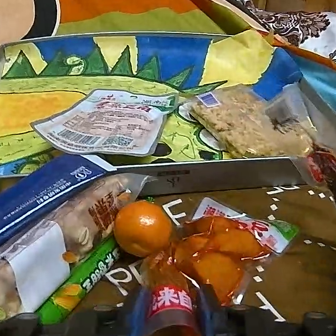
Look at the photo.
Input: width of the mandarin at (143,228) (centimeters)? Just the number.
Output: 3.2
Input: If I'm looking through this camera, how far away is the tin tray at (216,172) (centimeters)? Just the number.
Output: 25.0
